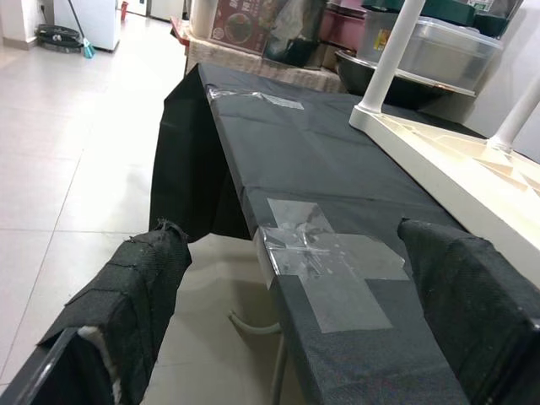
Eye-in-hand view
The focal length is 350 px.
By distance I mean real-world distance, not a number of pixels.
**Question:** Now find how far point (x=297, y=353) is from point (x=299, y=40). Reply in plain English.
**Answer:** Straight-line distance, point (x=299, y=40) to point (x=297, y=353): 115 centimeters.

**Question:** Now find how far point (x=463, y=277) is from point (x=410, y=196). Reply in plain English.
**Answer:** Straight-line distance, point (x=410, y=196) to point (x=463, y=277): 40 centimeters.

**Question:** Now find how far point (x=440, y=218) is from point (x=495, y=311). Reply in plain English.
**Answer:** Straight-line distance, point (x=495, y=311) to point (x=440, y=218): 38 centimeters.

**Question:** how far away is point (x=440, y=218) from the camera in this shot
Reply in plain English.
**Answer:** The z-distance from the camera to point (x=440, y=218) is 41 centimeters.

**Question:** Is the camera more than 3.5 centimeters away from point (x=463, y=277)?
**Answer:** yes

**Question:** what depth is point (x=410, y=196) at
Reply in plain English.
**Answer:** The image puts point (x=410, y=196) at a depth of 45 centimeters.

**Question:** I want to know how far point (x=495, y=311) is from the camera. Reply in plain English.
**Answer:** Measured from the camera, point (x=495, y=311) is 6 centimeters away.

